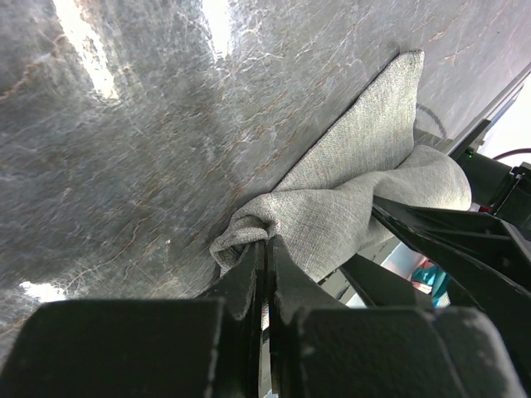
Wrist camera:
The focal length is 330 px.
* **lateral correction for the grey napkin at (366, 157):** Right.
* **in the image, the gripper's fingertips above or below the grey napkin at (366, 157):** Below.
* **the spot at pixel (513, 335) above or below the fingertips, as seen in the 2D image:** Below.
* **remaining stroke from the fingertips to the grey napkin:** 2.9 inches.
